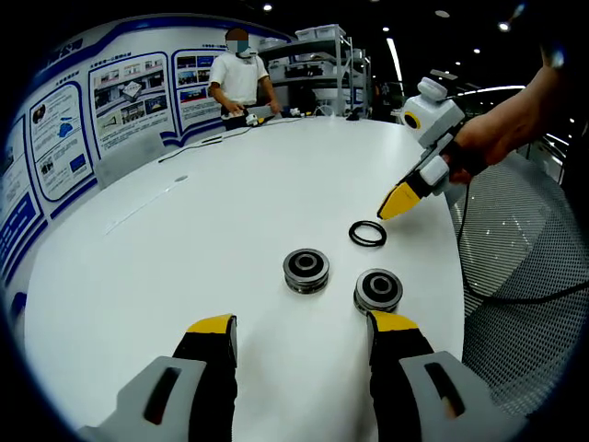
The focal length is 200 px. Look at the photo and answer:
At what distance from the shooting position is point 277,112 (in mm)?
1485

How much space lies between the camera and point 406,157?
1.661 feet

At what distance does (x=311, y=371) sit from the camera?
113 millimetres

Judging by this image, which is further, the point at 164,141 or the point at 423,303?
the point at 164,141

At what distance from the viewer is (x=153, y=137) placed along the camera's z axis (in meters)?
0.773

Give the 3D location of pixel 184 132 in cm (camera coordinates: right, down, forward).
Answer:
(-138.5, -113.6, 186.1)

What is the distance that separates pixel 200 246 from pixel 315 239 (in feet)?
0.482

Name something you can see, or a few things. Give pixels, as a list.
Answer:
- ring (367,233)

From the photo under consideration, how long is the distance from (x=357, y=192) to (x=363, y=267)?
0.165 m

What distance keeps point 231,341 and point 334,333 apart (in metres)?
0.085

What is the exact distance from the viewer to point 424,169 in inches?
6.80

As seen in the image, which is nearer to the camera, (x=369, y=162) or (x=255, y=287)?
(x=255, y=287)

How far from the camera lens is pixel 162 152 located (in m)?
0.832

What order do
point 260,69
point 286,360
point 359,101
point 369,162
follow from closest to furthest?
point 286,360 < point 369,162 < point 260,69 < point 359,101

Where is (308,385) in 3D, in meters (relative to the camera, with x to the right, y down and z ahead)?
(0.006, 0.111, 0.104)

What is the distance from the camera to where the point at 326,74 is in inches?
74.79

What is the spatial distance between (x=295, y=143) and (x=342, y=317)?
611 millimetres

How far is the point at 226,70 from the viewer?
3.501ft
